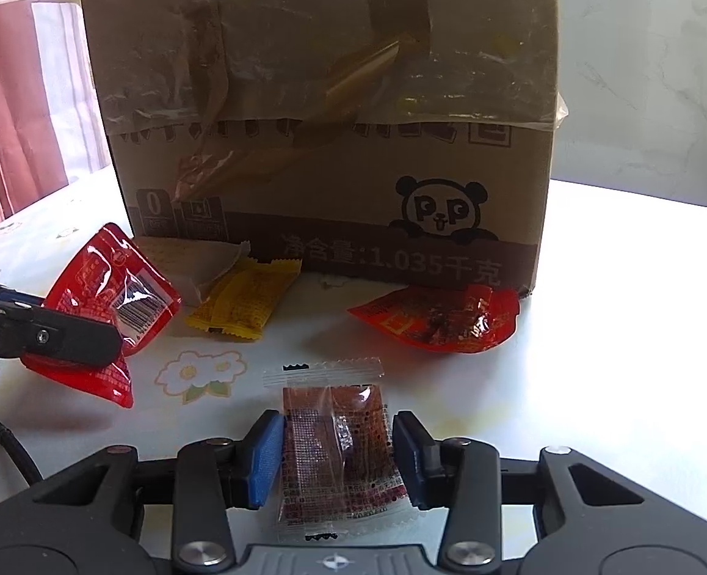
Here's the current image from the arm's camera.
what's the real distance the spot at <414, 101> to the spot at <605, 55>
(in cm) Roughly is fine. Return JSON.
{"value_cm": 138}
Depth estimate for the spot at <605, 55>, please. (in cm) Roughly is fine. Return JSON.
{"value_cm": 115}
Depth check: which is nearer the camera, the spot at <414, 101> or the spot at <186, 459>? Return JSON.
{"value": "spot at <186, 459>"}
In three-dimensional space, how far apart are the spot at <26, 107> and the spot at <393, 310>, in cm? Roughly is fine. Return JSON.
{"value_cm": 64}
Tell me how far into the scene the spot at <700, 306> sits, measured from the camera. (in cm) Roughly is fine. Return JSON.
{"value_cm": 22}
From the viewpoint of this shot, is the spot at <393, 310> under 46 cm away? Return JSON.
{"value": true}
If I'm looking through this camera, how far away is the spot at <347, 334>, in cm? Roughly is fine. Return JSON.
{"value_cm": 23}
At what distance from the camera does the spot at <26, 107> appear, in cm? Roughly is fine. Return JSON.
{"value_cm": 51}
